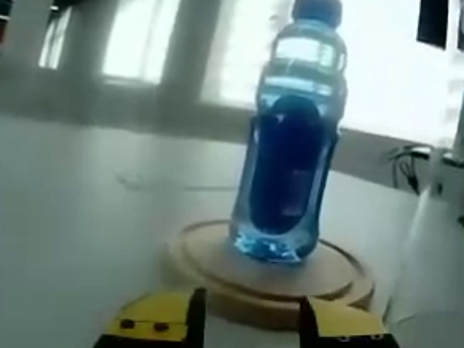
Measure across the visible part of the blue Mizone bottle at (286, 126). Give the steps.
True size ≈ 6.3 cm
Edges: (252, 119), (336, 136)
Size in pixels = √((336 - 252)² + (136 - 119)²) = 86 px
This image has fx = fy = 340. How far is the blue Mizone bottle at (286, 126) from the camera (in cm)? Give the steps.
Depth = focal length × true size / size in pixels = 340 × 6.3 / 86 = 24.9 cm
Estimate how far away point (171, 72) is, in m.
2.801
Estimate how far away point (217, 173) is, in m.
0.673
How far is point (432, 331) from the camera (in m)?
0.195
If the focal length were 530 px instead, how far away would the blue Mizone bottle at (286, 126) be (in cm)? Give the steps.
Depth = focal length × true size / size in pixels = 530 × 6.3 / 86 = 38.8 cm
